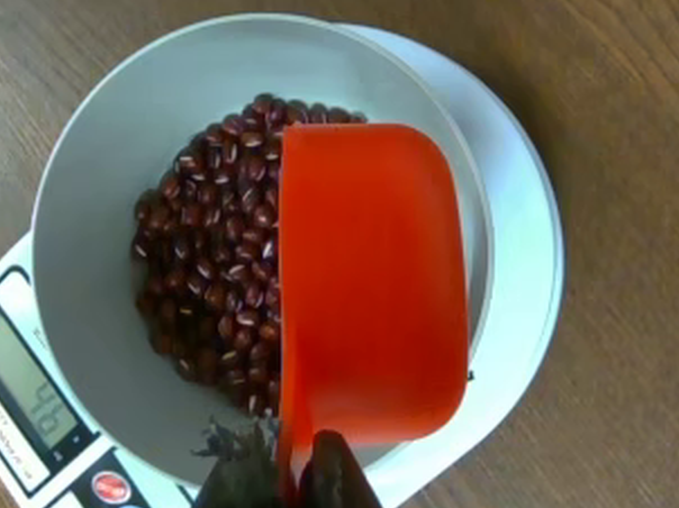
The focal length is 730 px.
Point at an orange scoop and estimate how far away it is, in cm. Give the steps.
Position in the image: (374, 255)
Opposite edges: (372, 124), (376, 441)
Span in the image = √((376 - 372)² + (441 - 124)²) = 317 px
Real span ≈ 5.0 cm
Depth = focal length × real span / span in the image = 730 × 5.0 / 317 = 11.5 cm
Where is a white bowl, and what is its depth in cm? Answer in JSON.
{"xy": [232, 57], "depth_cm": 20.3}
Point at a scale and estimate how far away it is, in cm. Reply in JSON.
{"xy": [104, 506], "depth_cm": 25.8}
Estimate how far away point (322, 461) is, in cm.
8.2
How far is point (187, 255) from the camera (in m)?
0.224
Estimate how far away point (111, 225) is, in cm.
21.9
